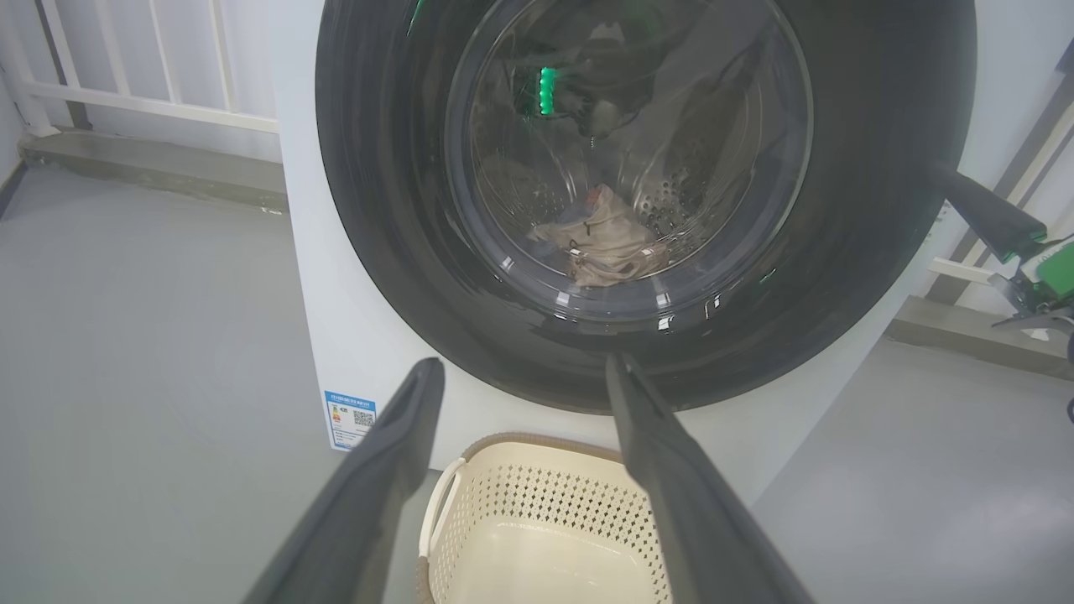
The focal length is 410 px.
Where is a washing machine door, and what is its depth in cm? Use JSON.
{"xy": [377, 210], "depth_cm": 35.4}
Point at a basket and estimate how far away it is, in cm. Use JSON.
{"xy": [537, 521], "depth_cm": 56.1}
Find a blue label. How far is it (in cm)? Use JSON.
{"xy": [350, 419], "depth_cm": 54.4}
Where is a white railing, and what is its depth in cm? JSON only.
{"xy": [127, 93], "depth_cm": 123.7}
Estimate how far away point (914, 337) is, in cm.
124.0
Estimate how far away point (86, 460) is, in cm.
52.4
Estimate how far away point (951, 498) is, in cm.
72.9
